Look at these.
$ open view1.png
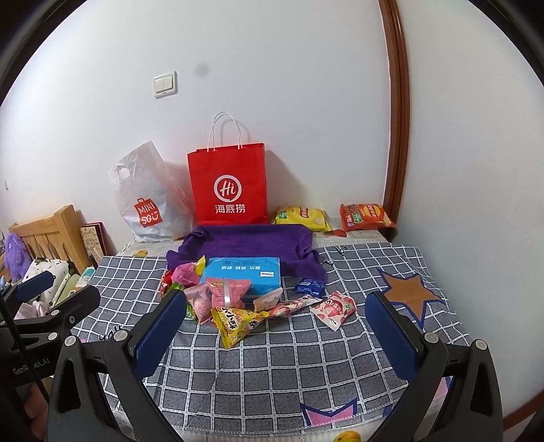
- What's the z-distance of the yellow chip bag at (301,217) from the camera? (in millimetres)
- 682 mm
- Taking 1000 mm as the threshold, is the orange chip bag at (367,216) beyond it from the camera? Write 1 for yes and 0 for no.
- 0
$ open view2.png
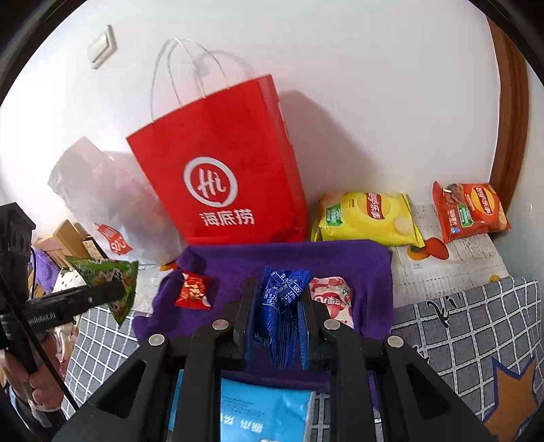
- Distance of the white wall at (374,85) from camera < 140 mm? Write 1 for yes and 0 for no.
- 0
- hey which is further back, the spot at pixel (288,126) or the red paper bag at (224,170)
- The spot at pixel (288,126)
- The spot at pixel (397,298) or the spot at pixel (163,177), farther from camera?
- The spot at pixel (163,177)
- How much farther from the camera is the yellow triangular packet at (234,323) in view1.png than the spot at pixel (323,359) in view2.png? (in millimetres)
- 243 mm
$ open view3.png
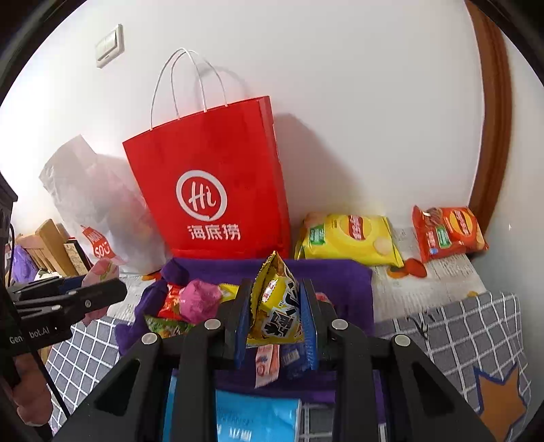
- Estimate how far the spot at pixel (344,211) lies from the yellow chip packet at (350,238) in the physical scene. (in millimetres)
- 85 mm
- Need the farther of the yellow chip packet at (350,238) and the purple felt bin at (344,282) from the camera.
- The yellow chip packet
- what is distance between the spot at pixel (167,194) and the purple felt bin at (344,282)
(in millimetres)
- 303 mm
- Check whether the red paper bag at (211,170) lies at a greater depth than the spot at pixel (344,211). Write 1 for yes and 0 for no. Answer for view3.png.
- 0
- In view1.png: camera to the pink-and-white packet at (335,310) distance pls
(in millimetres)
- 355 mm
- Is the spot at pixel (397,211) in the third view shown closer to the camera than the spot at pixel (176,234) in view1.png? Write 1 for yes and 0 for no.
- 1
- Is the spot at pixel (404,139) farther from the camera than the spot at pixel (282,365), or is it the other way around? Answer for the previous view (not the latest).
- The spot at pixel (404,139)
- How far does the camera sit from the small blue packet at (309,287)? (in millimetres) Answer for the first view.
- 416 mm
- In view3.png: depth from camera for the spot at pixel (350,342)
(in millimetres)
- 63 mm
